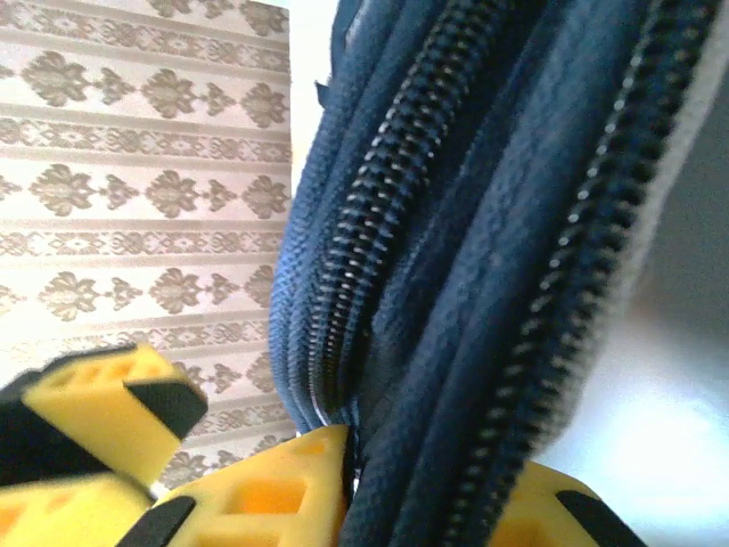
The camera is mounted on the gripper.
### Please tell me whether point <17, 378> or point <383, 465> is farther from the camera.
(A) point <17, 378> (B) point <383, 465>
A

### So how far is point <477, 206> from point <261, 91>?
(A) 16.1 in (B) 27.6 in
B

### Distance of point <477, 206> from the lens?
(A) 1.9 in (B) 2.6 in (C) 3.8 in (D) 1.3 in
B

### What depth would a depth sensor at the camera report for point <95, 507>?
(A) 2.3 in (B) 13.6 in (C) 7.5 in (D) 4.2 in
D

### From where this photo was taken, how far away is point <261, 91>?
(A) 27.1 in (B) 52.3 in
A

